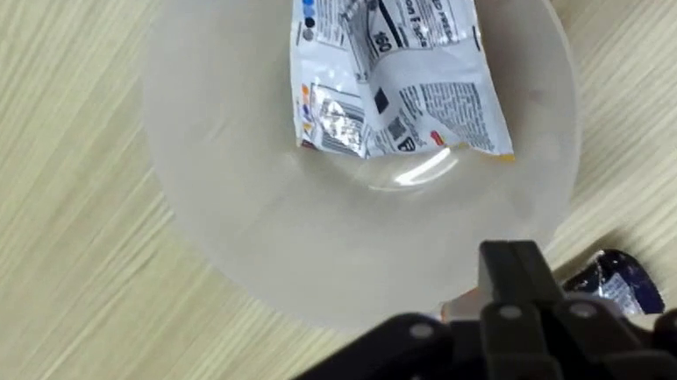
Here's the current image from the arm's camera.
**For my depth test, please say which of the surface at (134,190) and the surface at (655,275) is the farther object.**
surface at (134,190)

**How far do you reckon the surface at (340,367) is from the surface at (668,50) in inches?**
11.1

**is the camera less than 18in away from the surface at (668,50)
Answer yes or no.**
Yes.

